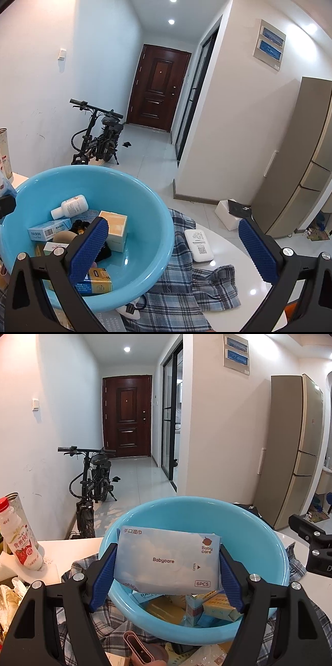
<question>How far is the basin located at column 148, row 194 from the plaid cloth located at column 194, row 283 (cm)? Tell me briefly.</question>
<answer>I get 20.5cm.</answer>
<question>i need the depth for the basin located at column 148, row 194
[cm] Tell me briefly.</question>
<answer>The basin located at column 148, row 194 sits about 29.8cm away.</answer>
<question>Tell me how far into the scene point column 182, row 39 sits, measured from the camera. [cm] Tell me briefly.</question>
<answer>Looks like 282.3cm.</answer>
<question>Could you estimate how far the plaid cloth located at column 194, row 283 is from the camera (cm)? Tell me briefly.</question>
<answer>24.0cm or so.</answer>
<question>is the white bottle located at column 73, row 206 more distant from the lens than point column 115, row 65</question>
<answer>nope</answer>
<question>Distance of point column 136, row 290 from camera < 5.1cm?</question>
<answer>nope</answer>
